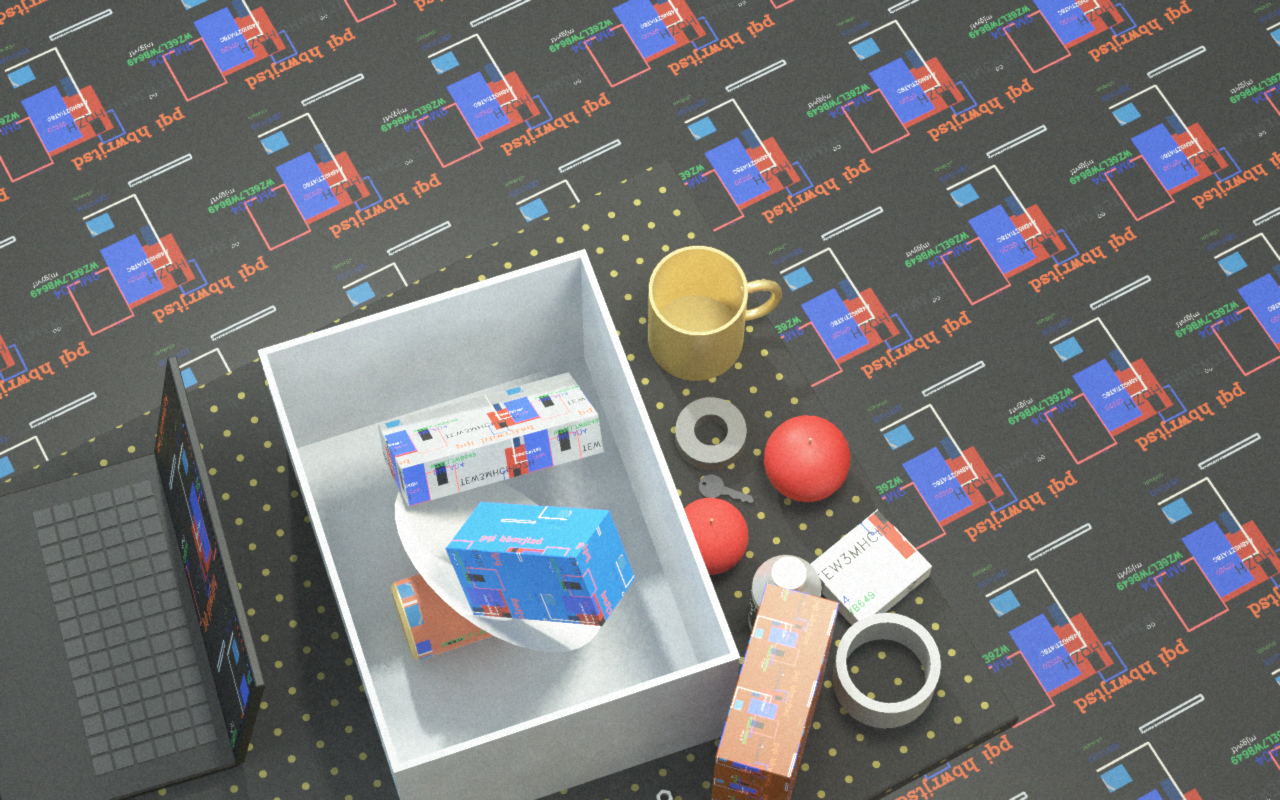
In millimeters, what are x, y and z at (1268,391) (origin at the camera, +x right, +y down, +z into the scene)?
(826, -11, 3613)

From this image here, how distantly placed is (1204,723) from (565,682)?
1221 mm

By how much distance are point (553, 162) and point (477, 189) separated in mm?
111

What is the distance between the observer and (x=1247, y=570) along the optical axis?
351.3cm

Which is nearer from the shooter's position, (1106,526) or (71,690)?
(71,690)

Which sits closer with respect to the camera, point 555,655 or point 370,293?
point 555,655

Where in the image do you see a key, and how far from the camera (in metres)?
[719,489], 2.573 metres

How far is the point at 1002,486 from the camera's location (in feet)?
11.672

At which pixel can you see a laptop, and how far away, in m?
[123, 627], 2.508 m

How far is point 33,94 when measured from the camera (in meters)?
3.782

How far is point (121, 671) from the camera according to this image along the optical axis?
2490mm

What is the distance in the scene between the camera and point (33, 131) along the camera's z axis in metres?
3.759

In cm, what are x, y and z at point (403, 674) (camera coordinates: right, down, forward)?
(-21.5, 25.0, 250.0)

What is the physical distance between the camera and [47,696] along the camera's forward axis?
2.481 metres

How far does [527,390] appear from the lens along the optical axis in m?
2.465

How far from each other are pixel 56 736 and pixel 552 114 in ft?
5.031

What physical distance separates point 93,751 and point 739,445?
25.68 inches

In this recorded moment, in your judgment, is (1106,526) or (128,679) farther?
(1106,526)

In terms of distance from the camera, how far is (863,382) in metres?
3.615
